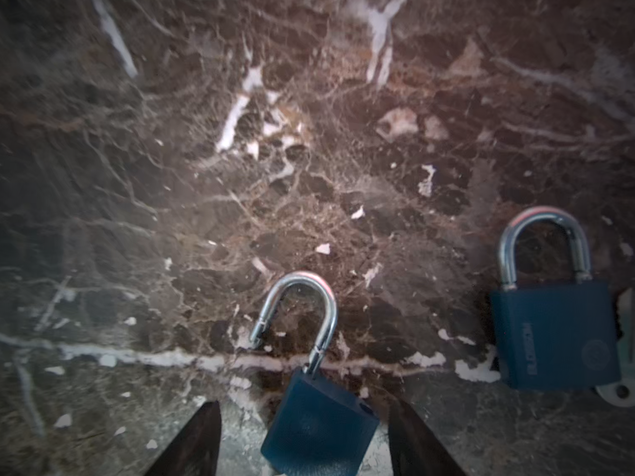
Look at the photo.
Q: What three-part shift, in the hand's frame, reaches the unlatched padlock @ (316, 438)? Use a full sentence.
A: Your fingertips get to the unlatched padlock @ (316, 438) if you move the hand 0.007m right, 0.020m down and 0.006m forward.
